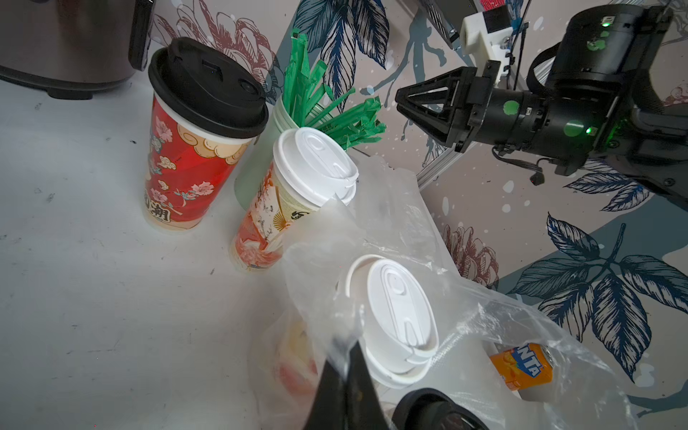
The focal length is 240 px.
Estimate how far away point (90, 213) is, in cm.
24.2
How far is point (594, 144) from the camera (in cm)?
23.1
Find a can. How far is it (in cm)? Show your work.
Position in the image: (524, 363)
Edge pixels: (500, 374), (551, 359)
Span in pixels = √((551 − 500)² + (374 − 359)²) = 53 px
Real span ≈ 10.0 cm
Distance = focal length × real span / span in pixels = 240 × 10.0 / 53 = 45.3 cm
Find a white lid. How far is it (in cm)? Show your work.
Position in the image: (316, 167)
Edge pixels: (281, 134), (351, 199)
Span in pixels = √((351 − 281)² + (199 − 134)²) = 96 px
Real span ≈ 8.4 cm
Distance = focal length × real span / span in pixels = 240 × 8.4 / 96 = 21.0 cm
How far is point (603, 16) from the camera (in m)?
0.212
